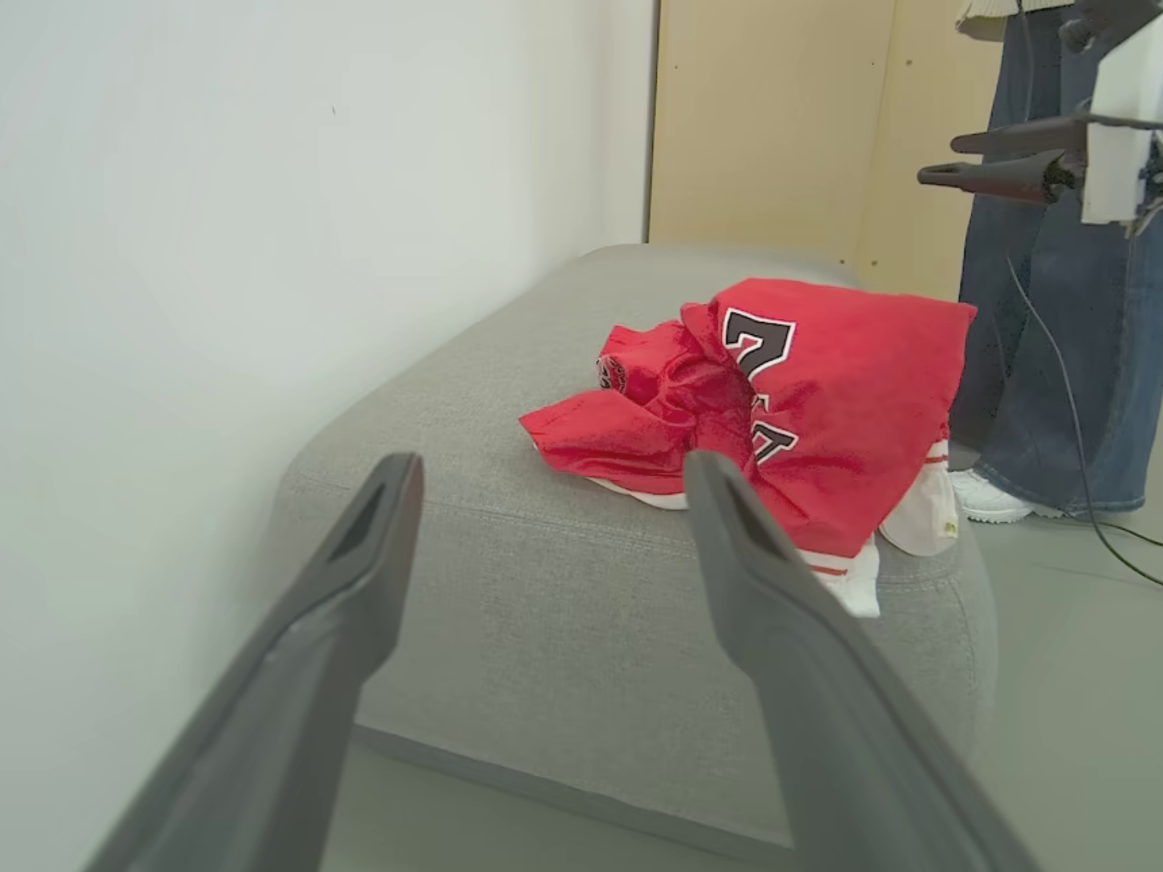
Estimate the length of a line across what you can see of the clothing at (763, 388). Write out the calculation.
Physical size ≈ 23.0 cm
Edges: (613, 330), (929, 453)
Size in the image = √((929 - 613)² + (453 - 330)²) = 339 px
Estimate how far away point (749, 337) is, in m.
0.388
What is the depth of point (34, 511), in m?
0.425
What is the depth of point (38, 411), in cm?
41.8
